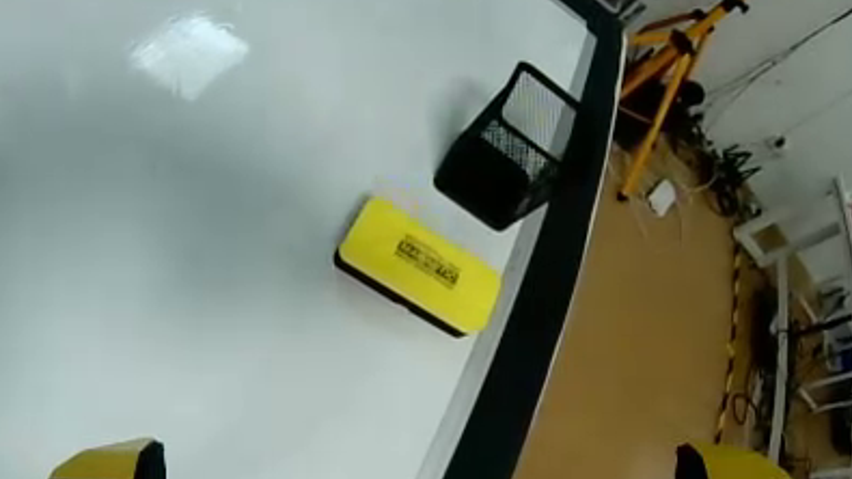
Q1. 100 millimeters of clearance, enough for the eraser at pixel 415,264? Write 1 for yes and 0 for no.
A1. 1

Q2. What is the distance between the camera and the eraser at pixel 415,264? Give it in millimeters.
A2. 295 millimeters

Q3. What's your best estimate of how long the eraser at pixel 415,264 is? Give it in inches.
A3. 4.4 inches

